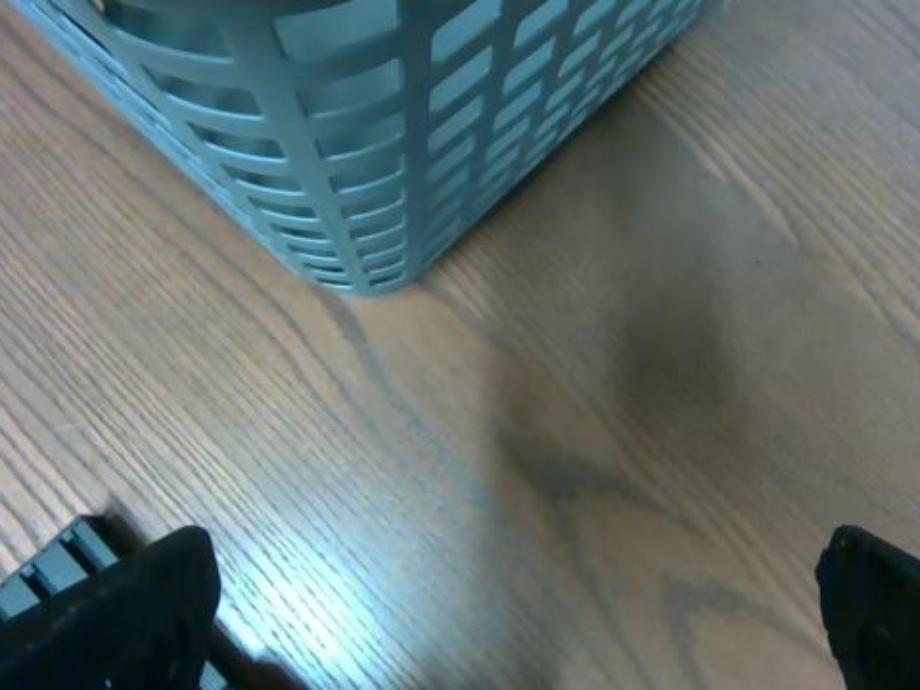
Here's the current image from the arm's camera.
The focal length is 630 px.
How far must I push the gripper forward so the fingertips line up with the basket at (353, 115), in cm? Roughly is fine. roughly 10 centimeters
Need the left-right offset of the basket at (353, 115) wrt the fingertips. Report lengths in cm. Roughly is fine. 4 centimeters to the left
